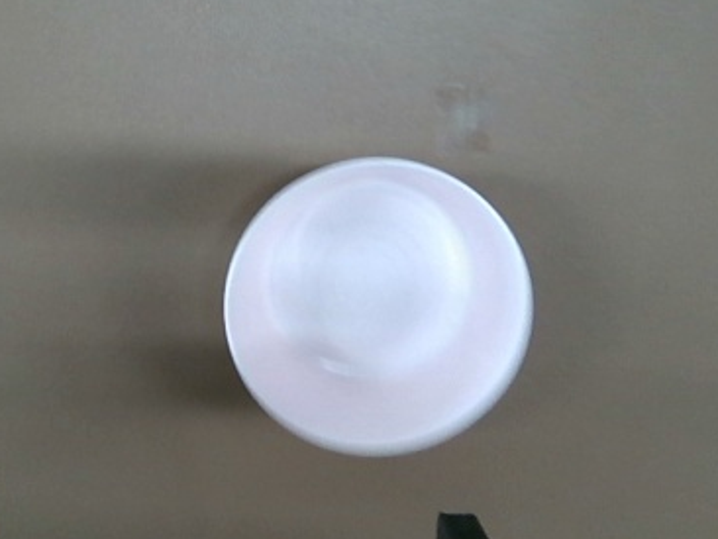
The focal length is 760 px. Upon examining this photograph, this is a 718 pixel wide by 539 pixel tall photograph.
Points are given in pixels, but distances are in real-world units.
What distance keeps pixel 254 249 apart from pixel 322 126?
0.06 metres

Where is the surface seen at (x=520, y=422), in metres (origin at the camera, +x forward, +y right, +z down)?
(0.373, 0.075, 0.072)

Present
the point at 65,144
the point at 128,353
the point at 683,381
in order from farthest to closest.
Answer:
the point at 683,381 → the point at 128,353 → the point at 65,144

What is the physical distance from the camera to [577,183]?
34.7 cm

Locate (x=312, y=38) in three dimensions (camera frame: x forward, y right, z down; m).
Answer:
(0.321, -0.020, -0.099)

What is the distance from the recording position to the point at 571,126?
1.119ft

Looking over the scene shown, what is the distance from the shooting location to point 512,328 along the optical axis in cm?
33.4

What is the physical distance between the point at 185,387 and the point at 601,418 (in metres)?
0.20

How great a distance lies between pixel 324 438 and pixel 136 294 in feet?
0.35

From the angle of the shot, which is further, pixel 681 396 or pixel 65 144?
pixel 681 396

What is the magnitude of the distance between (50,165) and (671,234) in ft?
0.91

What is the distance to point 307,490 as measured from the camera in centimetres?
37.1

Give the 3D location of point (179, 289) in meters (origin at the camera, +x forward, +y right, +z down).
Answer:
(0.342, -0.082, 0.009)

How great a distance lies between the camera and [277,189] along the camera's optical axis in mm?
336

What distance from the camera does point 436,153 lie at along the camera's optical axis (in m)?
0.34

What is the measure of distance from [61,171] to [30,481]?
0.504 ft

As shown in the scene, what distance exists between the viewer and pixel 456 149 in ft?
1.11

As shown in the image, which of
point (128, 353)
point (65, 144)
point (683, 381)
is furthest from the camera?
point (683, 381)

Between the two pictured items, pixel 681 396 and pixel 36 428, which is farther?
pixel 681 396

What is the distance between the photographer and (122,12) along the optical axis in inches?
12.21

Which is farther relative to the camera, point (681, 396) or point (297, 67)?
point (681, 396)

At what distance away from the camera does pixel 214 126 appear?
32.6cm

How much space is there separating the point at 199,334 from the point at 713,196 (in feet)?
0.78
